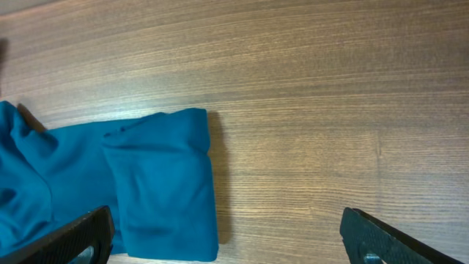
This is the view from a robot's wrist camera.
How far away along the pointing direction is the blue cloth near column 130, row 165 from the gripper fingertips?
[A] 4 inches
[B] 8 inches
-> B
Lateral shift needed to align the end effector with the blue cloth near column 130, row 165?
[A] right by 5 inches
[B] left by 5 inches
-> B
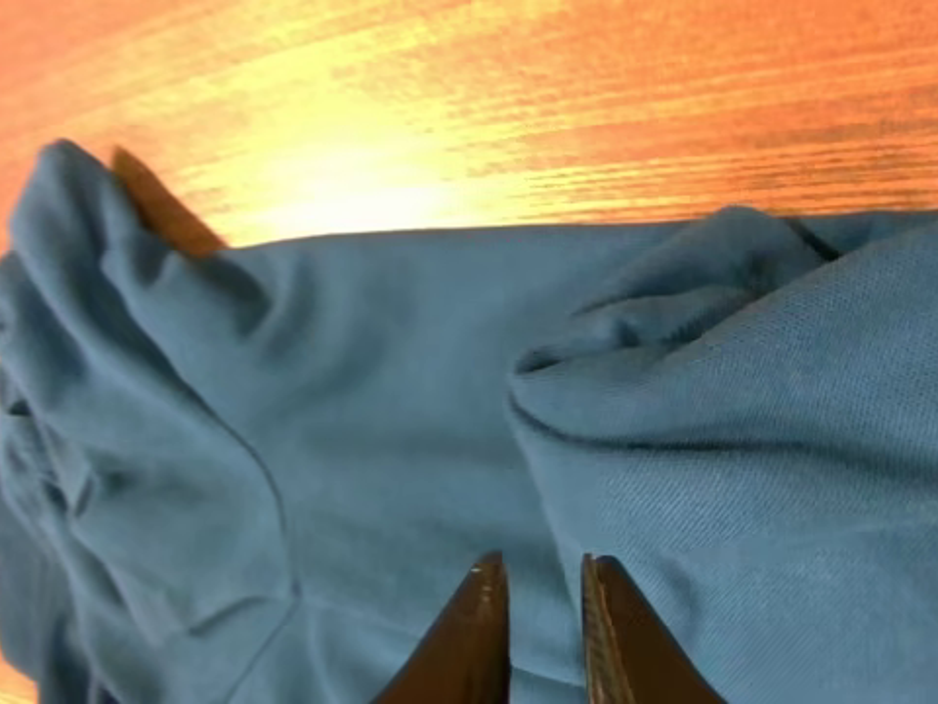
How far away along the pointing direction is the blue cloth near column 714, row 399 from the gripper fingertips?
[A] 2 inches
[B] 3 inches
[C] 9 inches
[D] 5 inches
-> B
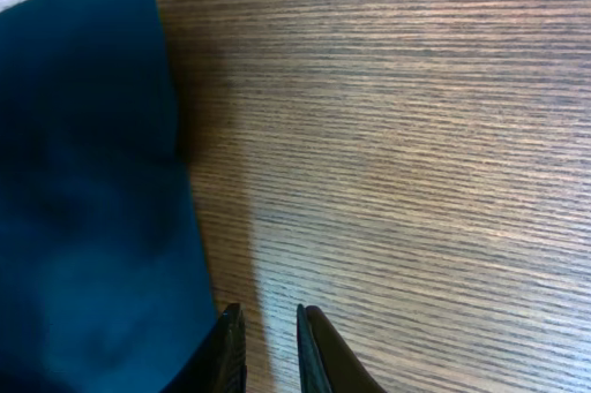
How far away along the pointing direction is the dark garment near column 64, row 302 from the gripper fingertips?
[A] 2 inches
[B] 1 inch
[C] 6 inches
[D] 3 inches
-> A
